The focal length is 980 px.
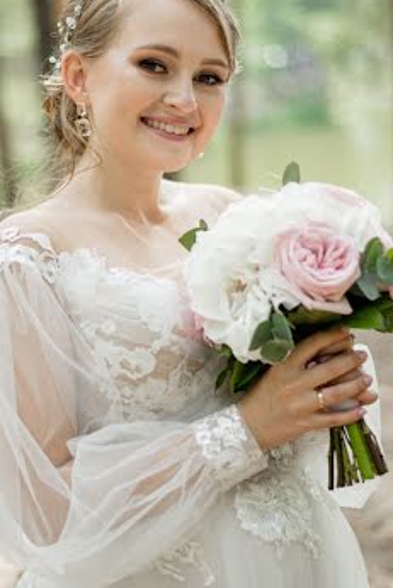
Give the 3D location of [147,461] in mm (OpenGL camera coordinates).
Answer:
(-109, -367, -2180)

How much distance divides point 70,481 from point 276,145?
37910 millimetres

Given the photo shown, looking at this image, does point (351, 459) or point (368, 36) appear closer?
point (351, 459)

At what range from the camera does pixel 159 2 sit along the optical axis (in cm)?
233

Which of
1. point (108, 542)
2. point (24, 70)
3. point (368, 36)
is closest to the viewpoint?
point (108, 542)

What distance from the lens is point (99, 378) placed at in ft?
7.42

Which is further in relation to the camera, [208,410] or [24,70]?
[24,70]

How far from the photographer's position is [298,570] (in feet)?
7.83

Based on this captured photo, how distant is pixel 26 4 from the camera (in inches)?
907

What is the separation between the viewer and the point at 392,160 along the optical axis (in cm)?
2971

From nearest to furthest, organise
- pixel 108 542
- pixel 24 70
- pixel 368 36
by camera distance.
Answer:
pixel 108 542 < pixel 368 36 < pixel 24 70

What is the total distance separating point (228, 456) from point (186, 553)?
29 centimetres

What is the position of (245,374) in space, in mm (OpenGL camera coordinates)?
(107, -176, -2168)

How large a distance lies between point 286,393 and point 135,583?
605 millimetres

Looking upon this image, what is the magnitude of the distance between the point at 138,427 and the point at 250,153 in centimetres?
3526

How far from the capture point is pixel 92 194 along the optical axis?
2.48 metres

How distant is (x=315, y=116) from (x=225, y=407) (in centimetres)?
4063

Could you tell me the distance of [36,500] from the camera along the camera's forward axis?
2.18 m

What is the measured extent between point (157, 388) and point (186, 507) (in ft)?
0.94

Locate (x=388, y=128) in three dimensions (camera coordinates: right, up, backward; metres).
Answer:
(6.17, 5.32, -31.41)

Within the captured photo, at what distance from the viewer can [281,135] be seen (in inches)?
1618

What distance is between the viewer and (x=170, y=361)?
231 centimetres

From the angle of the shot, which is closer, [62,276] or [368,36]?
[62,276]
